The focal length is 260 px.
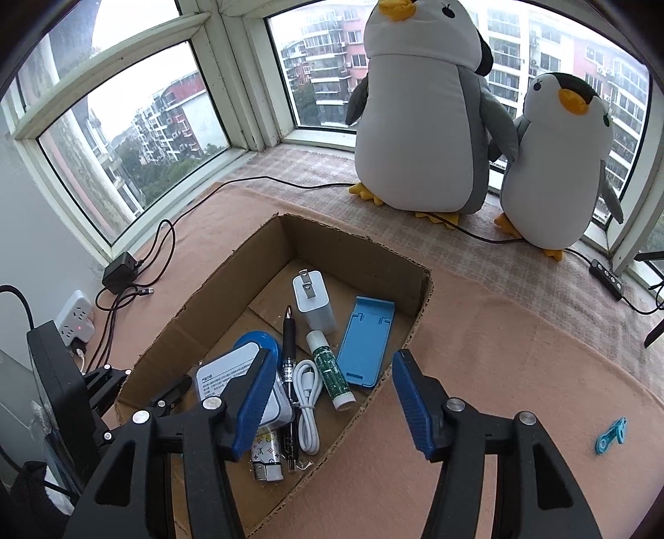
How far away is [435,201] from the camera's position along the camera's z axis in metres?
0.271

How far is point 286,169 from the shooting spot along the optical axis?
0.436m

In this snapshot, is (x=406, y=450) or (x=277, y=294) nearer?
(x=406, y=450)

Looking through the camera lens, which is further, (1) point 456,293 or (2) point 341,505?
(1) point 456,293

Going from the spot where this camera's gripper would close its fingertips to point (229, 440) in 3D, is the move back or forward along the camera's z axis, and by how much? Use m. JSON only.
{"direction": "back", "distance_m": 0.067}

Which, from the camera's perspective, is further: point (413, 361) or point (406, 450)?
point (406, 450)

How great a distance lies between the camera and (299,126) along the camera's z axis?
0.496 meters

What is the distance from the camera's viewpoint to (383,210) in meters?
0.324

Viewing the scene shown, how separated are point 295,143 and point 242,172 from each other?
0.133 metres

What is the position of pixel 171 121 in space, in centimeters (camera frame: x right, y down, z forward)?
(-33.7, -34.5, 36.7)

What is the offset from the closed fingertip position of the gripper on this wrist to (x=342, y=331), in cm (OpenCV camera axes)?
(0.7, 0.3, 9.8)

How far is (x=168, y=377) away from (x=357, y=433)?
18.8 centimetres

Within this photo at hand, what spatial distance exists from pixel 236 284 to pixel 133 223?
38.2cm

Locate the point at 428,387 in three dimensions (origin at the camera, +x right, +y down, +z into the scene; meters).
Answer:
(0.035, 0.037, 0.085)

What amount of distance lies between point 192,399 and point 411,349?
21.4 centimetres

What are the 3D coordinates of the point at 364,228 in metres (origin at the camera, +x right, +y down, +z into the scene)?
(0.038, -0.073, 0.308)

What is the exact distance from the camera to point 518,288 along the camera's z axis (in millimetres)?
224

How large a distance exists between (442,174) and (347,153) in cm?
24.9

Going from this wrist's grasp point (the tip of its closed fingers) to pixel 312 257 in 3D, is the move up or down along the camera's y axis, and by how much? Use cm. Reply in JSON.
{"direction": "up", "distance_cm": 6.8}

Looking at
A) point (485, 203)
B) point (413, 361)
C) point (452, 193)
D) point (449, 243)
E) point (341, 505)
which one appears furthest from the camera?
point (485, 203)

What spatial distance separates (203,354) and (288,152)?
43.3 cm

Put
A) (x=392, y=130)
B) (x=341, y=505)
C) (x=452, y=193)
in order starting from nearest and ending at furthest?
(x=341, y=505) < (x=392, y=130) < (x=452, y=193)

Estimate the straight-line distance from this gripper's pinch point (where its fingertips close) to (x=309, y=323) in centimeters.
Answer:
8.1

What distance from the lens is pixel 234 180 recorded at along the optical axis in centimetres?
43.6

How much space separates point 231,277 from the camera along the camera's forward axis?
234 mm

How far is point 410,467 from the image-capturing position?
15.6 centimetres

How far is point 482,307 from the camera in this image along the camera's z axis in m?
0.221
